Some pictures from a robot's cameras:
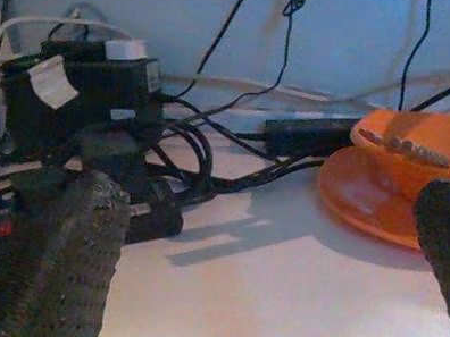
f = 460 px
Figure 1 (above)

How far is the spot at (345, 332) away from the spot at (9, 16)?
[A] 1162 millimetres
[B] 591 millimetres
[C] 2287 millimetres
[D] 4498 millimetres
B
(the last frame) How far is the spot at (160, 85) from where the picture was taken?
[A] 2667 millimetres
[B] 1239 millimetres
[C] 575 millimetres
C
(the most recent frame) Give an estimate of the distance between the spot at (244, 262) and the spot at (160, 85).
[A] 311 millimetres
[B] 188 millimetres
A
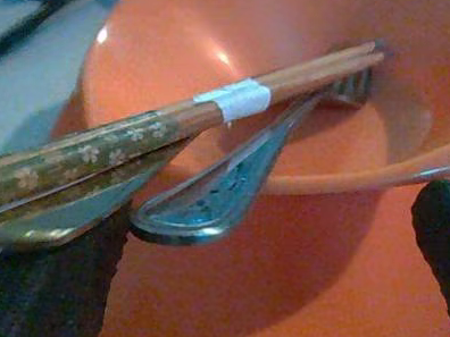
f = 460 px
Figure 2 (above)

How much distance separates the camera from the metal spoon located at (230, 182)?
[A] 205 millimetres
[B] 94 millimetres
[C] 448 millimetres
B
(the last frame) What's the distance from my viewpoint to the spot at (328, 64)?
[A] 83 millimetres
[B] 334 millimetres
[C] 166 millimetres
C
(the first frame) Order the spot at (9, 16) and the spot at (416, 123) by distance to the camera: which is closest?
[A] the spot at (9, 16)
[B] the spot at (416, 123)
B
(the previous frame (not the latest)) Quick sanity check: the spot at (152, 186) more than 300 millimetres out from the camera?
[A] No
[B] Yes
B
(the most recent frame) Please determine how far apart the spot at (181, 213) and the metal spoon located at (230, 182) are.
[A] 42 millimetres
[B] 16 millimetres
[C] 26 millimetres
B
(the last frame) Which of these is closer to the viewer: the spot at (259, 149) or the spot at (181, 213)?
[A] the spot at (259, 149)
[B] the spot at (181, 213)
B
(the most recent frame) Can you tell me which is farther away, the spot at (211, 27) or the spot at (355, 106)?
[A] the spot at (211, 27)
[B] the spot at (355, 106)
A
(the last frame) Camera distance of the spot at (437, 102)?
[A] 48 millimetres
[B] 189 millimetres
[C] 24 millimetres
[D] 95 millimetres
B
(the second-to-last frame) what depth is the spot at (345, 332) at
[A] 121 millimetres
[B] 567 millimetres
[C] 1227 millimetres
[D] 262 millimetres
D
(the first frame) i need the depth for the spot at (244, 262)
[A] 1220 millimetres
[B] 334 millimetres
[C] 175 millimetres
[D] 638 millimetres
B
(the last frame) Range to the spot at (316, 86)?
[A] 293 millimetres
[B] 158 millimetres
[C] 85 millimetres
B
